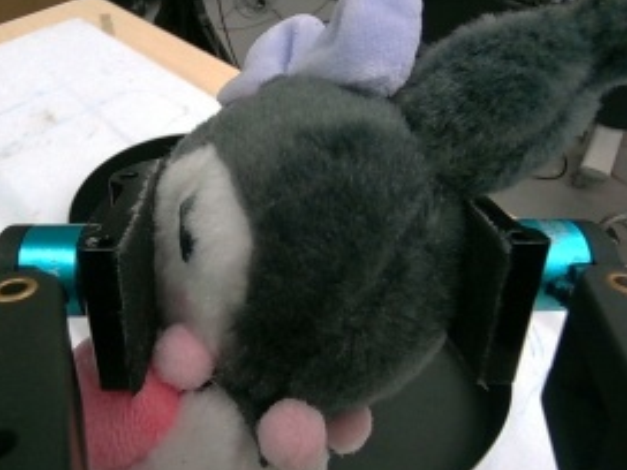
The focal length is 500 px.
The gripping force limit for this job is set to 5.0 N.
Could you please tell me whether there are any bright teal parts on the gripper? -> Yes, there are.
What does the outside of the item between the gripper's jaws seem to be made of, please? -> Soft, fuzzy plush fabric.
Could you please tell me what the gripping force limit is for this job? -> The gripping force limit is 5.0 N.
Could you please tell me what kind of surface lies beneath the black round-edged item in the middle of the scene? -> It is on a white surface that looks like a sheet or board with faint marks.
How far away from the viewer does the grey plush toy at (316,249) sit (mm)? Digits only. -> 83
